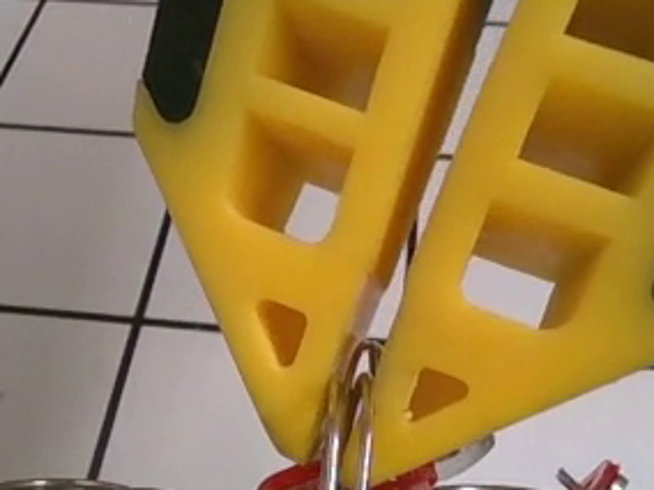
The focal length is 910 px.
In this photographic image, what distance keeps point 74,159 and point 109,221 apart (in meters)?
0.042

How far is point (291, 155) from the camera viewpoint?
0.312ft

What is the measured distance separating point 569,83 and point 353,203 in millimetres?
22

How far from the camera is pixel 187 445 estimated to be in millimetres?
307

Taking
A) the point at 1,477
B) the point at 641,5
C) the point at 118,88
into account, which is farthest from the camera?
the point at 118,88

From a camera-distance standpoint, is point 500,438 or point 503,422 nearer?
point 503,422

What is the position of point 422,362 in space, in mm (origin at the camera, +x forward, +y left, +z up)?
(86, -9, -11)

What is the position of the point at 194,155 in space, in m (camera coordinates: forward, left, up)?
(0.087, 0.013, 0.009)

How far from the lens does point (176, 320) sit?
1.115 ft

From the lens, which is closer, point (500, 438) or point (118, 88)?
point (500, 438)

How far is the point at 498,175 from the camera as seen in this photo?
0.080m

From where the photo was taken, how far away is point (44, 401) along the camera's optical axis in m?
0.317

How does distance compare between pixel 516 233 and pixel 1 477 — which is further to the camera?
pixel 1 477

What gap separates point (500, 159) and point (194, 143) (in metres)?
0.029

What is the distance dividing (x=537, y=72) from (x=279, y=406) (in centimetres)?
4.0

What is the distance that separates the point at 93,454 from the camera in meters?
0.304

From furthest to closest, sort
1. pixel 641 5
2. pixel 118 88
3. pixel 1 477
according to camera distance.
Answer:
1. pixel 118 88
2. pixel 1 477
3. pixel 641 5

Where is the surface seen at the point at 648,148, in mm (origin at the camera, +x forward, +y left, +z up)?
(82, -29, 9)

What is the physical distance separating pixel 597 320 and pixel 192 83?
1.69 inches

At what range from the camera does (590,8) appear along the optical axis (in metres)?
0.086

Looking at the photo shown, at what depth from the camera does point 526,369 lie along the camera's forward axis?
84mm

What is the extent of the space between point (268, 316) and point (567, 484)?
0.741 ft

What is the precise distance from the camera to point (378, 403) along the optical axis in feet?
0.288
